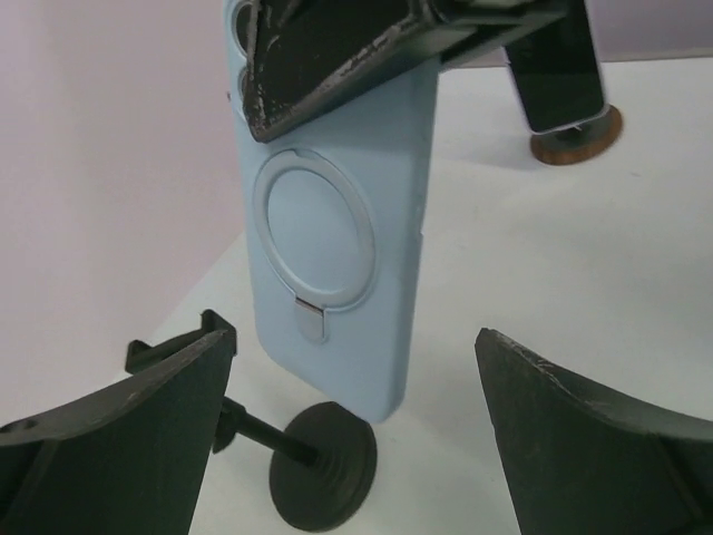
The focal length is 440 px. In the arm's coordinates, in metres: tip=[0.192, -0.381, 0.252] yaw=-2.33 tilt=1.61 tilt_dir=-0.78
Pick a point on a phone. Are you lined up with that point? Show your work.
Phone: at (335, 190)
Going straight down, the gripper lands at: (354, 322)
Offset right in the picture ~ 0.016 m, ignoring height (the point only appears left of the landing spot because of the viewpoint)
Offset up in the picture ~ 0.019 m
Picture right, in the arm's axes = (cos(yaw), sin(yaw)) = (cos(-2.33), sin(-2.33)) = (-0.688, -0.725)
Picture up, in the arm's axes = (-sin(yaw), cos(yaw)) = (0.725, -0.688)
Move = offset right * picture right + offset up * picture up = 0.016 * (-0.688, -0.725) + 0.019 * (0.725, -0.688) = (0.003, -0.025) m
Target = tip + move = (0.192, -0.381) + (0.003, -0.025) = (0.195, -0.406) m
Length of the move = sqrt(0.003**2 + (-0.025)**2) = 0.025 m
Lined up (within 0.02 m)? 0.025 >= 0.02, so no
